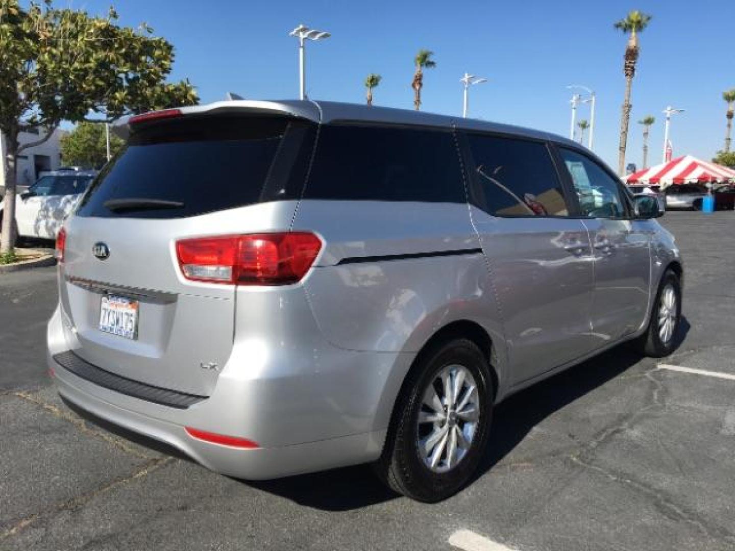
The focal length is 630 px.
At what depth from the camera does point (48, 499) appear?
3.00 meters

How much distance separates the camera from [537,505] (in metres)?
3.00

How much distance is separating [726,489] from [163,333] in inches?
111

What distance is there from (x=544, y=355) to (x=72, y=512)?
2.59 metres

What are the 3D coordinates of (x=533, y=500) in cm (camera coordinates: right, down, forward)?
(80, 108, 304)

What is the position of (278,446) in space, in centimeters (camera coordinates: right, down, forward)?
(-34, 65, 240)

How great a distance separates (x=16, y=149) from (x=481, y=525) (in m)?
11.4

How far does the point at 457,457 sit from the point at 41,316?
5414 millimetres

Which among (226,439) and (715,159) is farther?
(715,159)

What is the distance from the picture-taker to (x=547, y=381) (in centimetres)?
489

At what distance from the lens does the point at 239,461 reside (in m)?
2.39

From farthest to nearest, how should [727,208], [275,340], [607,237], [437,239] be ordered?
[727,208]
[607,237]
[437,239]
[275,340]

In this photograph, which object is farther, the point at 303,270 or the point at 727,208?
the point at 727,208

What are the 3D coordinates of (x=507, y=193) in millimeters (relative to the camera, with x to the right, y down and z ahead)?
(775, -456, 3504)

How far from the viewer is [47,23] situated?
10258 mm

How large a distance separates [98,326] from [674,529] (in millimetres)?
2743

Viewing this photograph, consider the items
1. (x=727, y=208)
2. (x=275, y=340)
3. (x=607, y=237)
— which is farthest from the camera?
(x=727, y=208)

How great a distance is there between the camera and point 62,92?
10406 mm

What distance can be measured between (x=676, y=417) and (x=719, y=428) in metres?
0.27

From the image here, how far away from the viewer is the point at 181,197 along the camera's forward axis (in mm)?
2605

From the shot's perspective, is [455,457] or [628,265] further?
[628,265]

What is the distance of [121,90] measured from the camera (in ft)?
35.5

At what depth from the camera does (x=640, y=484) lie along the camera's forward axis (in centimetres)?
322
